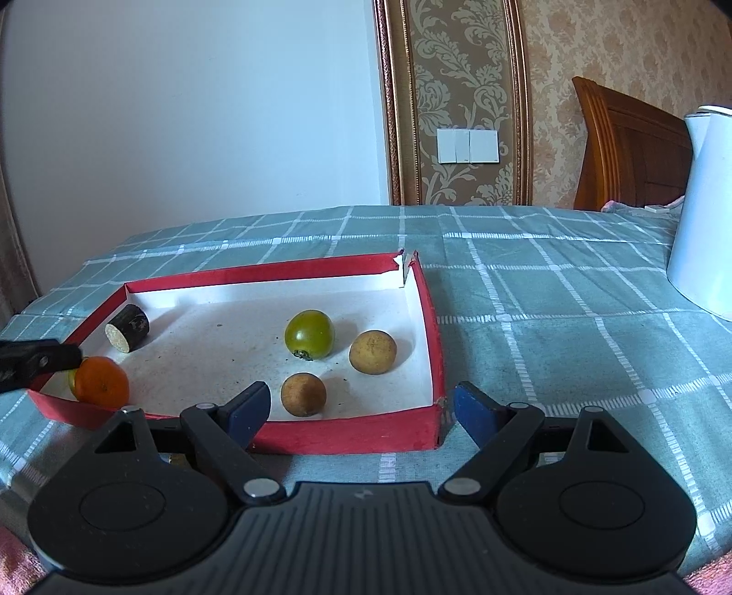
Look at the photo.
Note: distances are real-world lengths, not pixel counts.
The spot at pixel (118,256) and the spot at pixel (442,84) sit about 81.4cm from each other.
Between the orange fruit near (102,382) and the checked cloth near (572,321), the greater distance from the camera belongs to the checked cloth.
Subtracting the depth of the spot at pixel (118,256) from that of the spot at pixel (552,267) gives -18.9cm.
